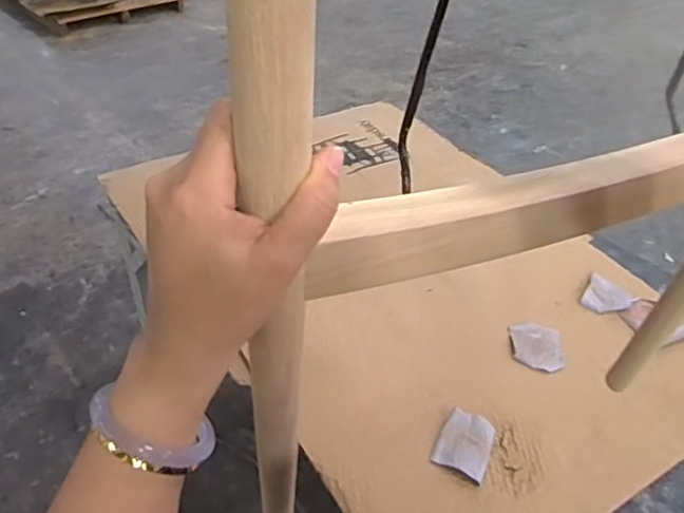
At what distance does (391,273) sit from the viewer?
1.277ft

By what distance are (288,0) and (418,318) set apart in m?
1.186

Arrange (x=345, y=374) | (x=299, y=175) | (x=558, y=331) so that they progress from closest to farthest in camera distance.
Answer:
(x=299, y=175), (x=345, y=374), (x=558, y=331)

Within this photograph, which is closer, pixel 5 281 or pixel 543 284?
pixel 543 284

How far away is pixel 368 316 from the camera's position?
135.6 centimetres

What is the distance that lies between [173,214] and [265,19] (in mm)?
100

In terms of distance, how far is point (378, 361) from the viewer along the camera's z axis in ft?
4.120

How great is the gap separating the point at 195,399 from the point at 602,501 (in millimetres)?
944

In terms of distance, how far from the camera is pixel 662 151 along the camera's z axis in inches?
17.30

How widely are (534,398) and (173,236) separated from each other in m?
1.049

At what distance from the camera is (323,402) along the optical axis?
1.143m

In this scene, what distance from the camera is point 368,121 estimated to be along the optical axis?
6.511 feet

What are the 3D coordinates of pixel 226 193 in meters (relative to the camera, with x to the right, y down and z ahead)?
(-0.054, -0.029, 0.285)

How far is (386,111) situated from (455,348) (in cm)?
94.7

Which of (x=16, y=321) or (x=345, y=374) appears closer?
(x=345, y=374)

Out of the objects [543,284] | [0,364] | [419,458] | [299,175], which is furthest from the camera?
[0,364]

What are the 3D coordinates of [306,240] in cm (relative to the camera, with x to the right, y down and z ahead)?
(-1.7, -0.8, 29.3)

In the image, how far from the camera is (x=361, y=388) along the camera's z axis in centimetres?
118.7

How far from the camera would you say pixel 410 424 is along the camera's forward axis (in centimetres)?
113.4

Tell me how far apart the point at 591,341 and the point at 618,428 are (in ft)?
0.744

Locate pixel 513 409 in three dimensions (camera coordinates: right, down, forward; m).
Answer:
(0.329, 0.292, 1.166)

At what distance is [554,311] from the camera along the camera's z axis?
139.4 centimetres

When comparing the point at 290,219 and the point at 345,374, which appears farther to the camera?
the point at 345,374
